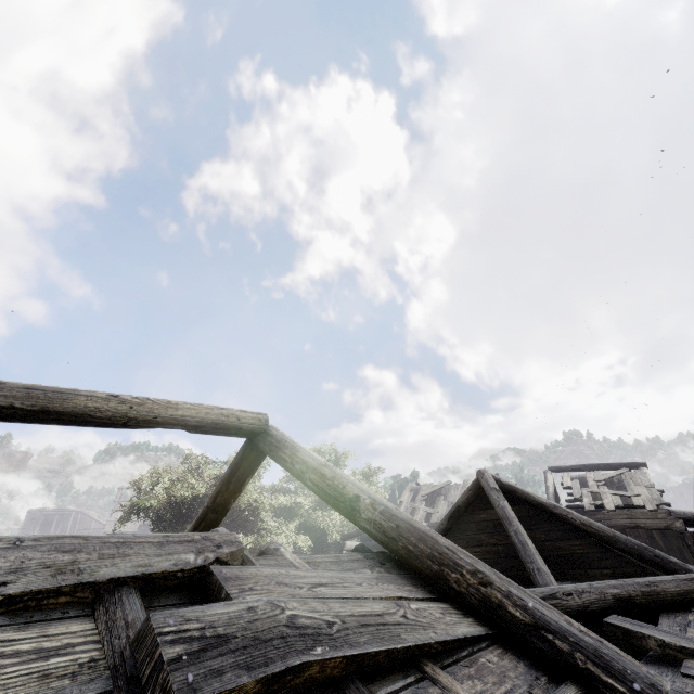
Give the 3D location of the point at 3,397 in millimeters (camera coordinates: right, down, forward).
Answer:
(-3688, 542, 3729)

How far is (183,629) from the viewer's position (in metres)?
1.41

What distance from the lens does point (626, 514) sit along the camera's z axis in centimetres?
1609

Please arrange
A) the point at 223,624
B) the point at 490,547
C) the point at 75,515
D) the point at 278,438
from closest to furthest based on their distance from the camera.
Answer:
the point at 223,624, the point at 278,438, the point at 490,547, the point at 75,515

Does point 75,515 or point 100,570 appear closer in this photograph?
point 100,570

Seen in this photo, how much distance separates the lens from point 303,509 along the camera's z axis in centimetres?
2316

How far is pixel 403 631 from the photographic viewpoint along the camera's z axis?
2082 mm

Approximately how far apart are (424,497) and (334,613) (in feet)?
80.3

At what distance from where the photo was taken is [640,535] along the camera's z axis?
15.5 m

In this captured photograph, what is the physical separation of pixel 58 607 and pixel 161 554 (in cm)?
50

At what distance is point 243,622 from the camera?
1.57m

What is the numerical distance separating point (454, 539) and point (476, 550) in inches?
31.4

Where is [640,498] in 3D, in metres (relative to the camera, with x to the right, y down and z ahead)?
(14.11, 7.27, 16.69)

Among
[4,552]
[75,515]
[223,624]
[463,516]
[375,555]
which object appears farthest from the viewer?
[75,515]

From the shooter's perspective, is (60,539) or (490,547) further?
(490,547)

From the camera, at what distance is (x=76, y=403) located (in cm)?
415

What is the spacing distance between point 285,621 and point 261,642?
0.22 m

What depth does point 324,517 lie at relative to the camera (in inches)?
906

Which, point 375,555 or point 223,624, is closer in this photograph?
point 223,624

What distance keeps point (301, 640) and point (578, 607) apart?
553cm

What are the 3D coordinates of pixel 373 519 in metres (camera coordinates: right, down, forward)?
(0.29, 1.89, 3.79)

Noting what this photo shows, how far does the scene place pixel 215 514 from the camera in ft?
19.9

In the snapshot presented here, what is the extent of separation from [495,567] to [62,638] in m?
12.6
